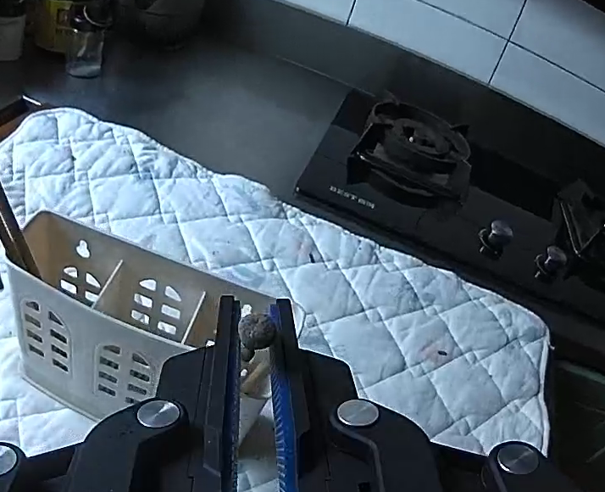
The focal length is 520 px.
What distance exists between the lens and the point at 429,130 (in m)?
0.896

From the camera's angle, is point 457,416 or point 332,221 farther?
point 332,221

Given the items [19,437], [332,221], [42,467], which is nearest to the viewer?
[42,467]

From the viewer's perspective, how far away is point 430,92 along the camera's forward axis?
3.395 ft

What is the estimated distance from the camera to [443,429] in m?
0.476

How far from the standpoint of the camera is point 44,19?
73.6 centimetres

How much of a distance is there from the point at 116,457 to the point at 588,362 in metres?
0.788

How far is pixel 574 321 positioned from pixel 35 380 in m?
0.709

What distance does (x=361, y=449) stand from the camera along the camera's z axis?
0.076 meters

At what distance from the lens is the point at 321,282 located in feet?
1.875

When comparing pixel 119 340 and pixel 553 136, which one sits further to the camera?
pixel 553 136

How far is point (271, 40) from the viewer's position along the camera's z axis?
1.052 m

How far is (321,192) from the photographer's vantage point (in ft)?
2.438

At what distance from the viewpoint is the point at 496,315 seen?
24.41 inches

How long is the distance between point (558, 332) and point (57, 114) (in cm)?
77.1

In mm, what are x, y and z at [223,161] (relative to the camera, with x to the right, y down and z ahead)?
(-112, -119, 727)

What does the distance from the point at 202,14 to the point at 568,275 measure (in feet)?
2.937

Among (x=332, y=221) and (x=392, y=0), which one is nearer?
(x=332, y=221)

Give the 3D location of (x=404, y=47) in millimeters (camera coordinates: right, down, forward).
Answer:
(220, -406, 1019)

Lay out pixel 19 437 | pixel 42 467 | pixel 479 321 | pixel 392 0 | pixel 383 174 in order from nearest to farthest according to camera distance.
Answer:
pixel 42 467, pixel 19 437, pixel 479 321, pixel 383 174, pixel 392 0

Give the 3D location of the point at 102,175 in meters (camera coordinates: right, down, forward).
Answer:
(-0.237, -0.081, 0.585)

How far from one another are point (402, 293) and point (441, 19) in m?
0.647

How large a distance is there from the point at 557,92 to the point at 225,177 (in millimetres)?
754
